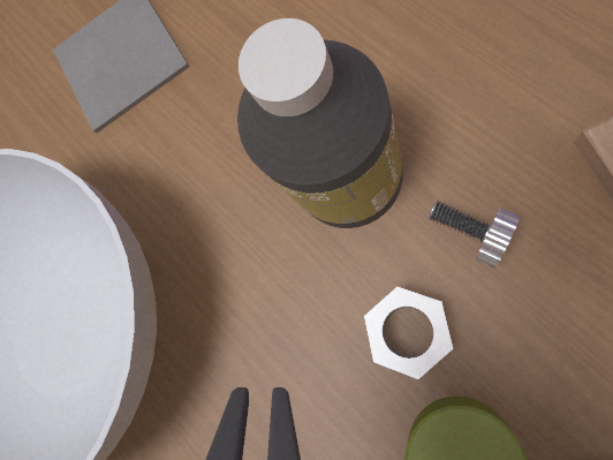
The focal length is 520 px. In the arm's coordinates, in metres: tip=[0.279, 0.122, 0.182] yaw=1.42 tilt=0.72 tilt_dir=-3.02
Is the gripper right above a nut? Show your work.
Nut: pixel (384, 349)
Spot straight below the gripper: (361, 354)
Offset right in the image ≈ 0.014 m
Offset up in the image ≈ 0.003 m
Image right, in the arm's axes = (cos(yaw), sin(yaw)) = (cos(1.42), sin(1.42)) = (0.150, 0.989)
Image up, in the arm's axes = (-sin(yaw), cos(yaw)) = (-0.989, 0.150)
Move = offset right × image right + offset up × image up = 0.014 × (0.150, 0.989) + 0.003 × (-0.989, 0.150) = (-0.001, 0.014) m
Target = tip + move = (0.279, 0.122) + (-0.001, 0.014) = (0.278, 0.136) m
Distance to move = √((-0.001)² + 0.014²) = 0.014 m
Lined up (within 0.02 m)? 0.014 < 0.02, so yes
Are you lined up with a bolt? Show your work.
Bolt: pixel (489, 234)
Spot straight below the gripper: (361, 354)
Offset right in the image ≈ 0.066 m
Offset up in the image ≈ 0.057 m
Image right, in the arm's axes = (cos(yaw), sin(yaw)) = (cos(1.42), sin(1.42)) = (0.150, 0.989)
Image up, in the arm's axes = (-sin(yaw), cos(yaw)) = (-0.989, 0.150)
Move = offset right × image right + offset up × image up = 0.066 × (0.150, 0.989) + 0.057 × (-0.989, 0.150) = (-0.046, 0.074) m
Target = tip + move = (0.279, 0.122) + (-0.046, 0.074) = (0.233, 0.196) m
Distance to move = √((-0.046)² + 0.074²) = 0.087 m
Lined up (within 0.02 m)? 0.087 ≥ 0.02, so no
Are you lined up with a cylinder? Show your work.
Cylinder: pixel (462, 437)
Spot straight below the gripper: (361, 354)
Offset right in the image ≈ 0.046 m
Offset up in the image ≈ -0.031 m
Image right, in the arm's axes = (cos(yaw), sin(yaw)) = (cos(1.42), sin(1.42)) = (0.150, 0.989)
Image up, in the arm's axes = (-sin(yaw), cos(yaw)) = (-0.989, 0.150)
Move = offset right × image right + offset up × image up = 0.046 × (0.150, 0.989) + (-0.031) × (-0.989, 0.150) = (0.038, 0.041) m
Target = tip + move = (0.279, 0.122) + (0.038, 0.041) = (0.317, 0.163) m
Distance to move = √(0.038² + 0.041²) = 0.056 m
Lined up (within 0.02 m)? 0.056 ≥ 0.02, so no
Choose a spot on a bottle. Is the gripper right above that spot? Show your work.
Bottle: pixel (319, 123)
Spot straight below the gripper: (361, 354)
Offset right in the image ≈ 0.003 m
Offset up in the image ≈ 0.084 m
Image right, in the arm's axes = (cos(yaw), sin(yaw)) = (cos(1.42), sin(1.42)) = (0.150, 0.989)
Image up, in the arm's axes = (-sin(yaw), cos(yaw)) = (-0.989, 0.150)
Move = offset right × image right + offset up × image up = 0.003 × (0.150, 0.989) + 0.084 × (-0.989, 0.150) = (-0.083, 0.016) m
Target = tip + move = (0.279, 0.122) + (-0.083, 0.016) = (0.196, 0.138) m
Distance to move = √((-0.083)² + 0.016²) = 0.085 m
Lined up (within 0.02 m)? 0.085 ≥ 0.02, so no
